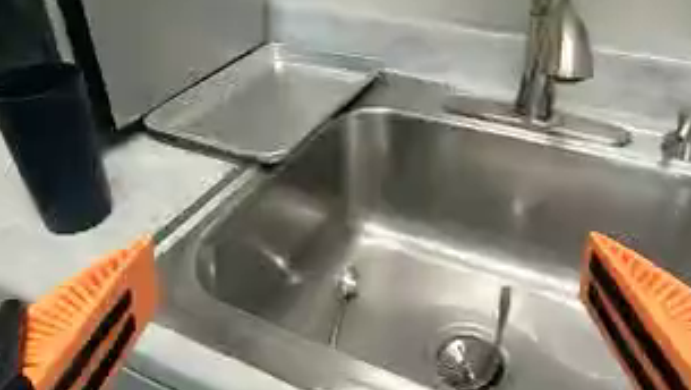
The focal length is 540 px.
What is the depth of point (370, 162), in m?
0.833
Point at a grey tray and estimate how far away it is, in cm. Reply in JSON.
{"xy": [266, 103], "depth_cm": 81.5}
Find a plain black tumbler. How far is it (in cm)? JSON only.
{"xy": [39, 103], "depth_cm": 49.9}
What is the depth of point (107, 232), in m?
0.576
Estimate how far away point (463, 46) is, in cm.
85.3
